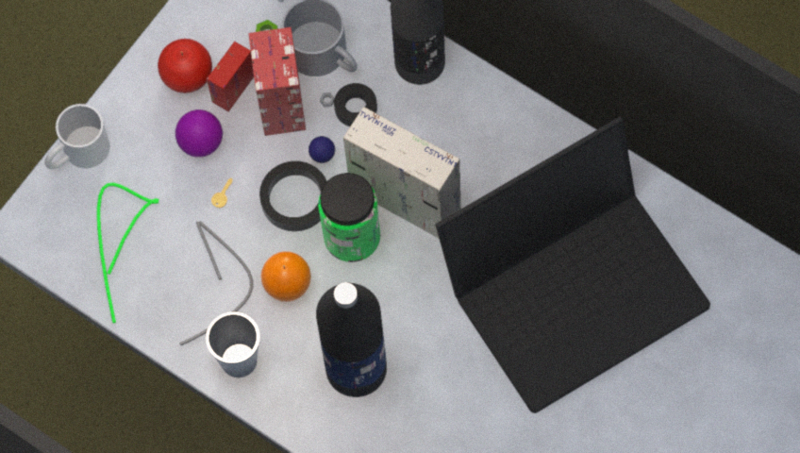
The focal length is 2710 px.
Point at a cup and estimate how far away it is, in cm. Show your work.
Location: (234, 343)
Opposite edges: (233, 312), (233, 376)
Apparent span = 376 - 312 = 64 px
Real span ≈ 9.3 cm
Depth = focal length * real span / apparent span = 2710 * 9.3 / 64 = 393.8 cm
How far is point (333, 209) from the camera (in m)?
3.794
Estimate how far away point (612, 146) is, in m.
3.822
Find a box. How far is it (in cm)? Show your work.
Location: (276, 81)
Opposite edges: (255, 84), (298, 78)
Apparent span = sqrt((298 - 255)^2 + (84 - 78)^2) = 43 px
Real span ≈ 6.3 cm
Depth = focal length * real span / apparent span = 2710 * 6.3 / 43 = 397.0 cm
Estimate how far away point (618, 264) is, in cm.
390.1
